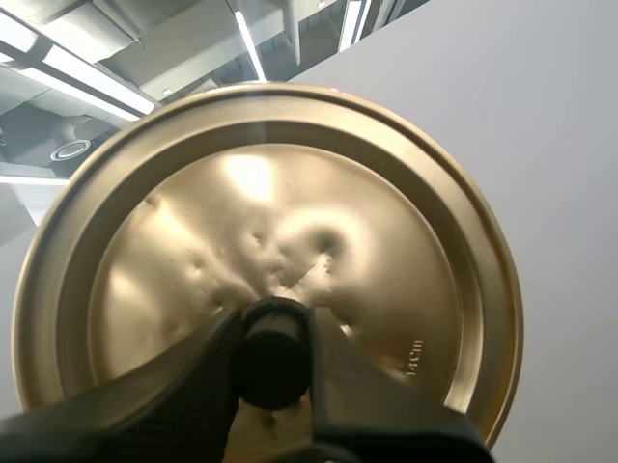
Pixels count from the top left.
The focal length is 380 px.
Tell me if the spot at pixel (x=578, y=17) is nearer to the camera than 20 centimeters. no
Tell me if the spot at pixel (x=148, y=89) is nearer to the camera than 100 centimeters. no
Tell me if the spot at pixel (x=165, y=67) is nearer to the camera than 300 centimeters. yes
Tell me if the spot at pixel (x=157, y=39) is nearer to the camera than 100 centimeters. no
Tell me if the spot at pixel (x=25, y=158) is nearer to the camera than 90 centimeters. no
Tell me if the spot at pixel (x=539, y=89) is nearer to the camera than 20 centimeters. no
